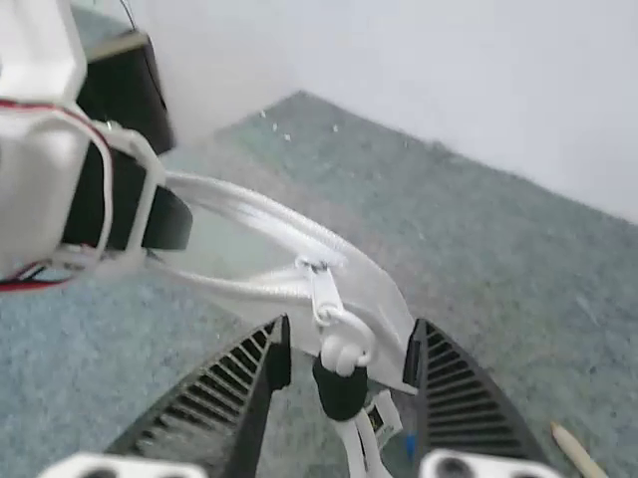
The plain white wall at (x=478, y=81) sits 46 cm from the camera.
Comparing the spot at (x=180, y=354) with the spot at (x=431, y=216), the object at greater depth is the spot at (x=431, y=216).
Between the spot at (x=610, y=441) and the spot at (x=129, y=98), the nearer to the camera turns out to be the spot at (x=610, y=441).
